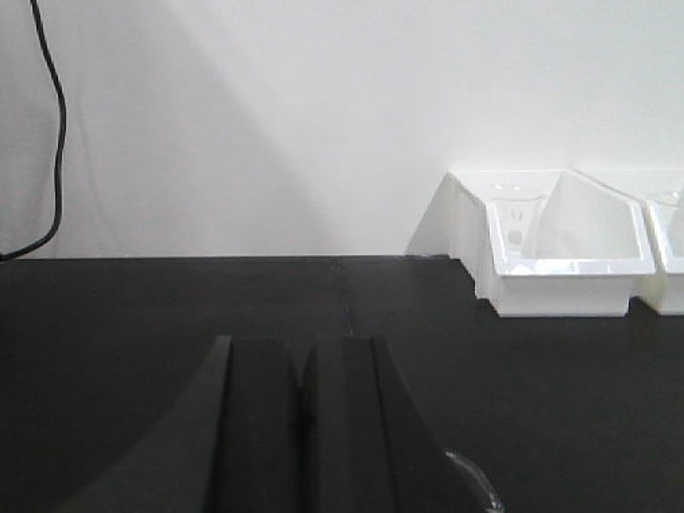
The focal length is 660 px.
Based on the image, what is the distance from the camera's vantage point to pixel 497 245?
2.198 feet

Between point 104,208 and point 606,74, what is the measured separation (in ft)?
2.132

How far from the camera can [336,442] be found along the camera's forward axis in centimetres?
8.7

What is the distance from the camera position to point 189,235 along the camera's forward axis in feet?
2.815

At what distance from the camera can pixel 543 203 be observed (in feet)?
2.799

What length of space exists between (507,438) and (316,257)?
16.77 inches

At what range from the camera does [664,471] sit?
460 mm

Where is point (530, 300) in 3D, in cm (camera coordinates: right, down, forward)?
(18.8, 4.3, 68.5)

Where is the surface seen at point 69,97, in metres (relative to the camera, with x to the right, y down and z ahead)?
(-0.335, -0.195, 0.795)

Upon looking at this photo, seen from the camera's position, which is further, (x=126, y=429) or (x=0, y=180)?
(x=0, y=180)

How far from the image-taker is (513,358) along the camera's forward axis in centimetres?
60.6

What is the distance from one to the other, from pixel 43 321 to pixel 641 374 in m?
0.556

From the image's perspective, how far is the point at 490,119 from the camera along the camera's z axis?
2.755 ft

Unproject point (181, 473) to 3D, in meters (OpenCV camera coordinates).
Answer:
(-0.019, 0.025, 0.078)

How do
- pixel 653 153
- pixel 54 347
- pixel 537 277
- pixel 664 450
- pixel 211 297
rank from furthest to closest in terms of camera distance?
pixel 653 153, pixel 211 297, pixel 537 277, pixel 54 347, pixel 664 450

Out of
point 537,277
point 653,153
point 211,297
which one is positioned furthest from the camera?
point 653,153

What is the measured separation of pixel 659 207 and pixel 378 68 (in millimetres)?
348

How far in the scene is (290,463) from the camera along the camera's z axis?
0.282ft

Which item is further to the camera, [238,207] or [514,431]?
[238,207]

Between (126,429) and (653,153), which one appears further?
(653,153)

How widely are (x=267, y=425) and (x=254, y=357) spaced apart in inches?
0.71

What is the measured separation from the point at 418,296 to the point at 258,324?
0.186 meters

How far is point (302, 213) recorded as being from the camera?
2.823 ft
